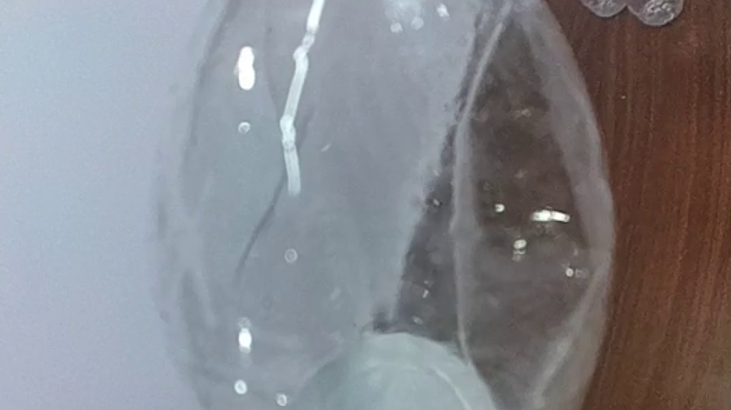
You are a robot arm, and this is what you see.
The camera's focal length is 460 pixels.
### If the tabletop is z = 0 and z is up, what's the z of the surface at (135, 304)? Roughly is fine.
approx. 290 millimetres

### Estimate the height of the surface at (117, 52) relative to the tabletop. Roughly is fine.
approx. 448 millimetres

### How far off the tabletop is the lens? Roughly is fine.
approx. 311 millimetres

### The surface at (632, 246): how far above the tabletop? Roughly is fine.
approx. 0 millimetres

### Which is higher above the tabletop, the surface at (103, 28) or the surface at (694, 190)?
the surface at (103, 28)

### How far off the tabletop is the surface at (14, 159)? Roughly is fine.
approx. 496 millimetres

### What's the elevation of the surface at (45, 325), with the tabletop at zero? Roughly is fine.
approx. 382 millimetres

